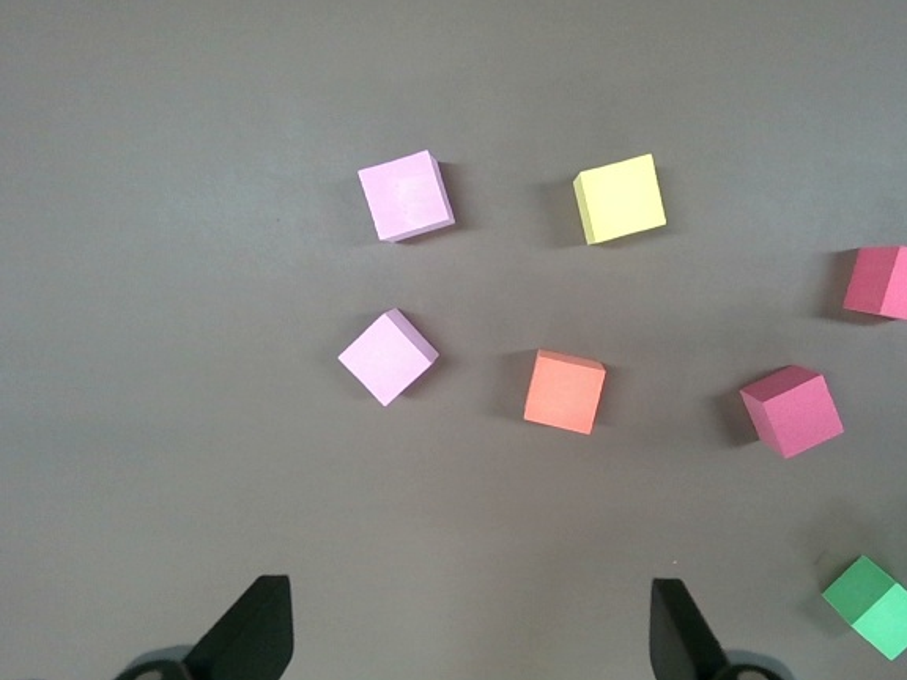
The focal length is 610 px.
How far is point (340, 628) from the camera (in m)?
0.67
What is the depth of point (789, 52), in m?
0.55
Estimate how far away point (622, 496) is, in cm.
63.5
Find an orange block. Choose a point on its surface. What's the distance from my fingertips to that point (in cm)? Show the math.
Where the fingertips would meet: pixel (470, 613), depth ≈ 16.4 cm
Orange block: pixel (566, 391), depth ≈ 54.9 cm
Forward = object depth − fingertip depth = 54.9 − 16.4 = 38.5 cm
Right of the fingertips ≈ 6.2 cm
Down from the fingertips ≈ -5.5 cm
Distance = √(forward² + right² + down²) = √(38.5² + 6.2² + (-5.5)²) = 39.4 cm
